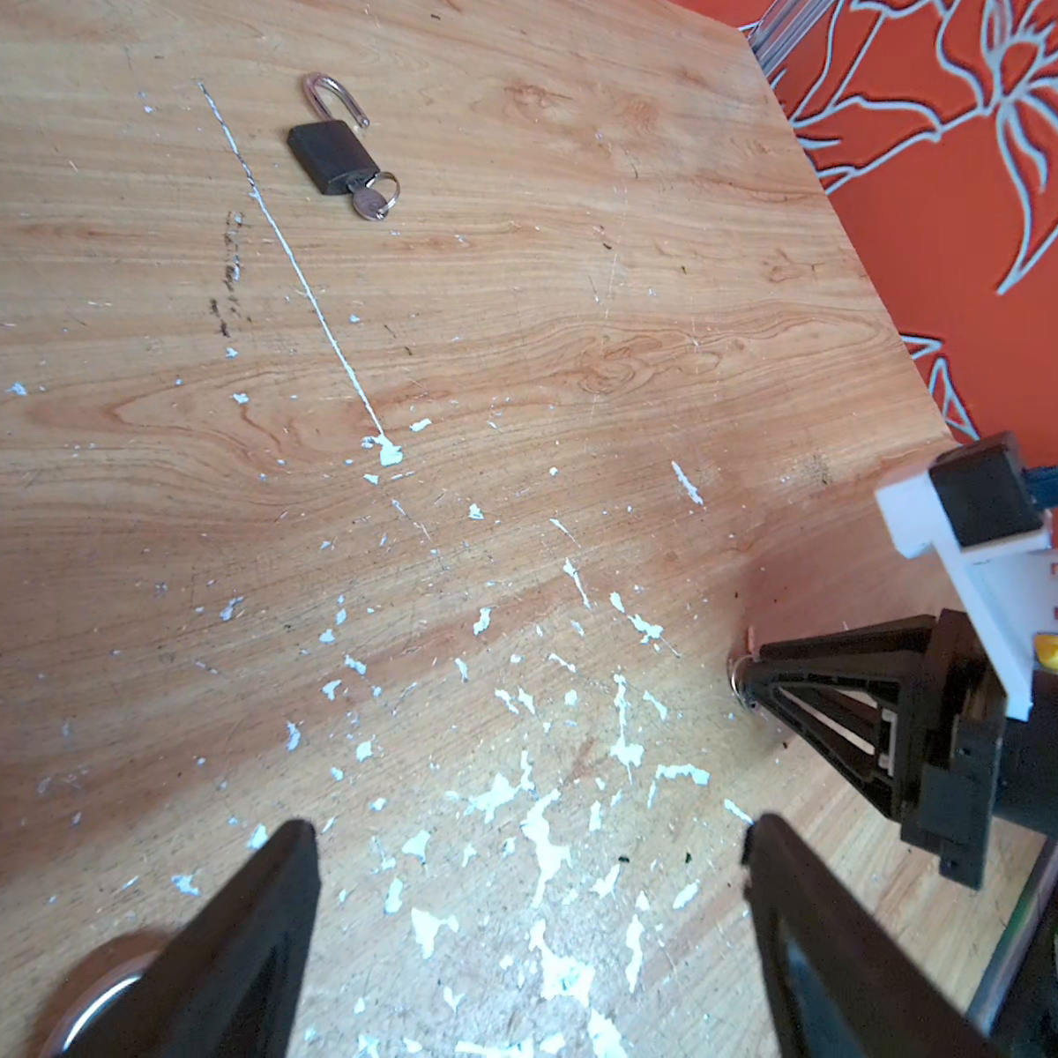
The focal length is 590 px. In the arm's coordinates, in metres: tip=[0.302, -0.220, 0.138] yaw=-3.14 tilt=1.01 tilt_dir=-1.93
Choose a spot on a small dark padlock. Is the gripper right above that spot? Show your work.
Small dark padlock: pixel (332, 155)
Spot straight below the gripper: (329, 835)
Offset right in the picture ≈ -0.039 m
Offset up in the picture ≈ 0.260 m
Picture right, in the arm's axes = (cos(yaw), sin(yaw)) = (cos(-3.14), sin(-3.14)) = (-1.000, -0.002)
Picture up, in the arm's axes = (-sin(yaw), cos(yaw)) = (0.002, -1.000)
Move = offset right * picture right + offset up * picture up = -0.039 * (-1.000, -0.002) + 0.260 * (0.002, -1.000) = (0.040, -0.260) m
New position = tip + move = (0.302, -0.220) + (0.040, -0.260) = (0.342, -0.480) m
Distance to move = sqrt(0.040^2 + (-0.260)^2) = 0.263 m
Lined up (within 0.02 m)? 0.263 >= 0.02, so no
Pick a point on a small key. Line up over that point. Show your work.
Small key: pixel (372, 199)
Spot straight below the gripper: (329, 835)
Offset right in the picture ≈ -0.018 m (as if seen from straight overhead; perspective puts the point's pixel right of the landing spot)
Offset up in the picture ≈ 0.252 m
Picture right, in the arm's axes = (cos(yaw), sin(yaw)) = (cos(-3.14), sin(-3.14)) = (-1.000, -0.002)
Picture up, in the arm's axes = (-sin(yaw), cos(yaw)) = (0.002, -1.000)
Move = offset right * picture right + offset up * picture up = -0.018 * (-1.000, -0.002) + 0.252 * (0.002, -1.000) = (0.019, -0.252) m
New position = tip + move = (0.302, -0.220) + (0.019, -0.252) = (0.321, -0.472) m
Distance to move = sqrt(0.019^2 + (-0.252)^2) = 0.253 m
Lined up to begin with (within 0.02 m)? 0.253 >= 0.02, so no
